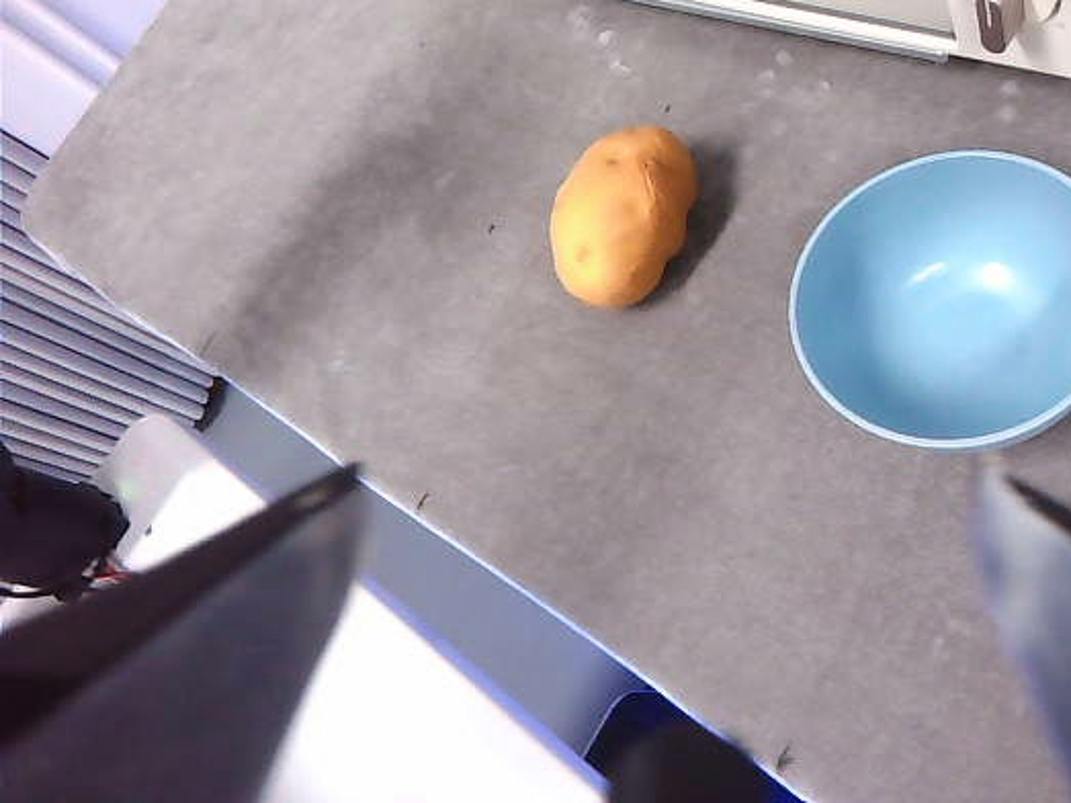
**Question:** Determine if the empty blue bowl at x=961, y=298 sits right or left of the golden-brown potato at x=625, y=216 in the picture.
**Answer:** right

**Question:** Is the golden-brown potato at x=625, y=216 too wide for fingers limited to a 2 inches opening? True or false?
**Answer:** true

